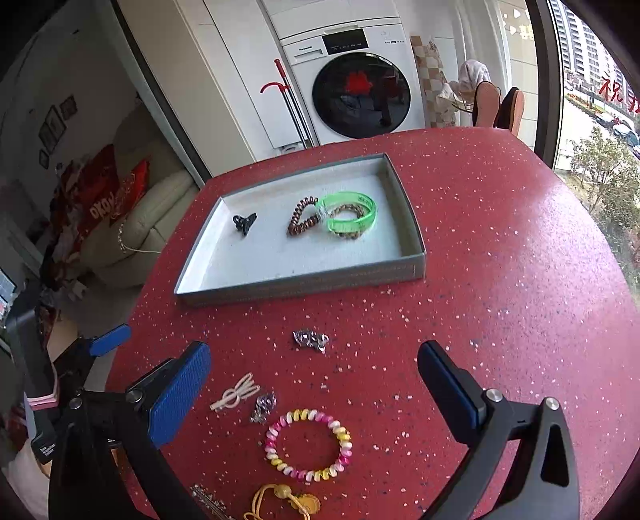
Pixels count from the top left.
What distance is there between the cream clip at x=236, y=393 and the grey tray at x=303, y=286?
Answer:
About 12.6 centimetres.
Please tell me the depth of the cream clip at x=236, y=393 as seen from the camera.
Answer:
About 21.0 centimetres.
Depth reading at the silver trinket at x=310, y=341?
Answer:
About 22.0 centimetres.
What depth does the camera see the grey tray at x=303, y=286 at?
Answer:
About 24.4 centimetres.
Can you tell if point x=235, y=429 is closer to the camera than point x=158, y=149? Return a boolean.
Answer:
True
